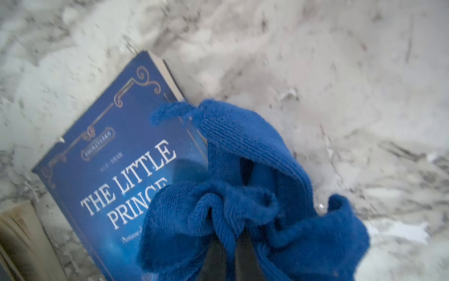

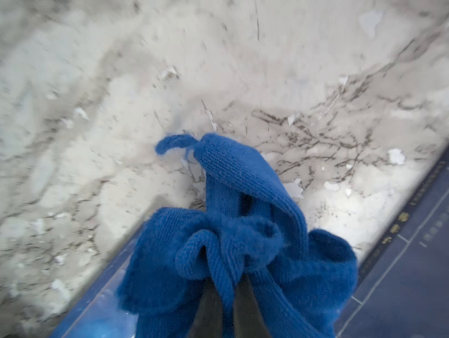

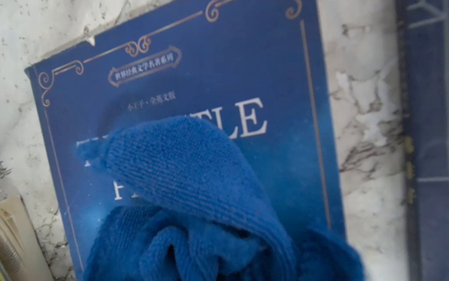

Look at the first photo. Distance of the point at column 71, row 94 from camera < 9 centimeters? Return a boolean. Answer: False
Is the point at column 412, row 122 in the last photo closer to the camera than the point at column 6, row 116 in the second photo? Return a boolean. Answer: True
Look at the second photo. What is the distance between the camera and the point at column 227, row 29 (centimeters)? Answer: ~11 centimeters.
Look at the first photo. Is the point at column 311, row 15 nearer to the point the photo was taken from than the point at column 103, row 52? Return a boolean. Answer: True
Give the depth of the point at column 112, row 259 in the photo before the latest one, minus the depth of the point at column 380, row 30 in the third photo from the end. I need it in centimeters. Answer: 5 centimeters.
